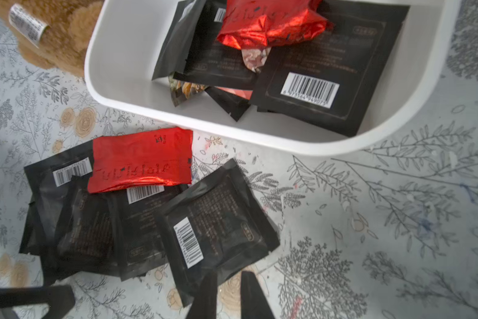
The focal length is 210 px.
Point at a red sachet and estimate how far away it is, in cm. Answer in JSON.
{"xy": [148, 157], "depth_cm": 18.9}
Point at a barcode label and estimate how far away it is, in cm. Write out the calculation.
Pixel: (303, 87)
Endpoints: (285, 81), (335, 96)
Apparent size = √((335 − 285)² + (96 − 81)²) = 52 px
Actual size ≈ 3.5 cm
Depth = focal length × actual size / apparent size = 210 × 3.5 / 52 = 14.1 cm
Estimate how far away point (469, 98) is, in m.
0.134
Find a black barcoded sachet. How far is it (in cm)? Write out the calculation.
Pixel: (218, 234)
Endpoints: (167, 258), (257, 202)
Apparent size = √((257 − 167)² + (258 − 202)²) = 106 px
Actual size ≈ 8.8 cm
Depth = focal length × actual size / apparent size = 210 × 8.8 / 106 = 17.4 cm
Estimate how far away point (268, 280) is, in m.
0.157
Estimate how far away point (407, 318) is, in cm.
12.5
